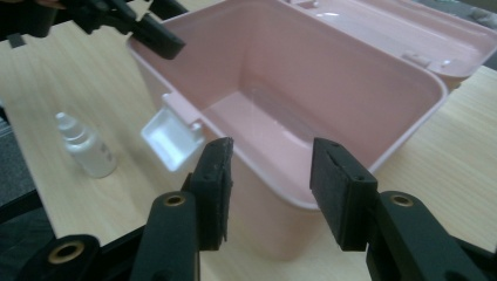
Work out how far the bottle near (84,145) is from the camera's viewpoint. 9.4 in
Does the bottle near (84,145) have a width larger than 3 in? Nope
